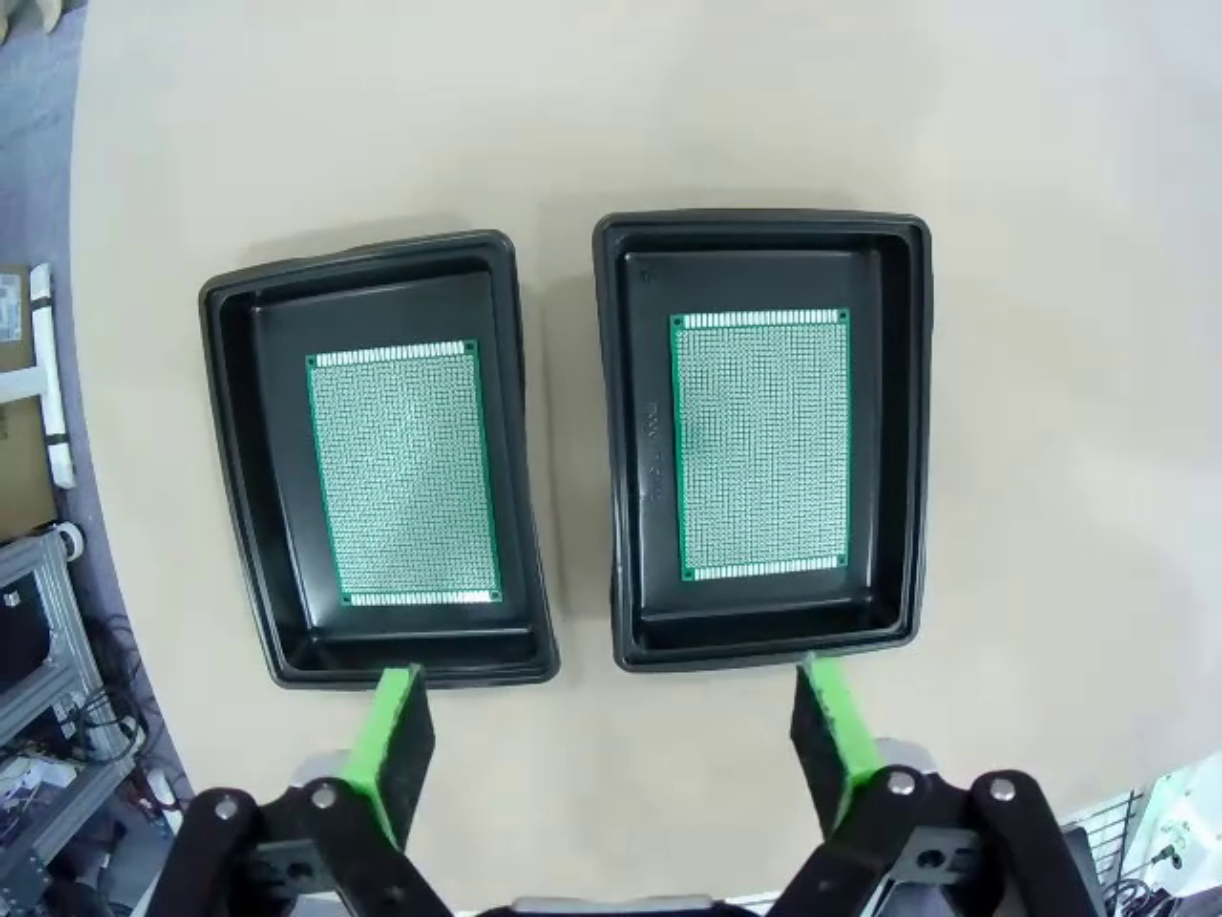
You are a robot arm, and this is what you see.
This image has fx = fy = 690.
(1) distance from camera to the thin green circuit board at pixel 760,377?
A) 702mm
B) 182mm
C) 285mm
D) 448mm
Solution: C) 285mm
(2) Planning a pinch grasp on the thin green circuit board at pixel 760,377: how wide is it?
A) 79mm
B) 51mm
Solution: A) 79mm
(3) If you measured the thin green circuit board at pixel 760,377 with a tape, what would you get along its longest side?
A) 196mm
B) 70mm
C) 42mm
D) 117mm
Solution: D) 117mm
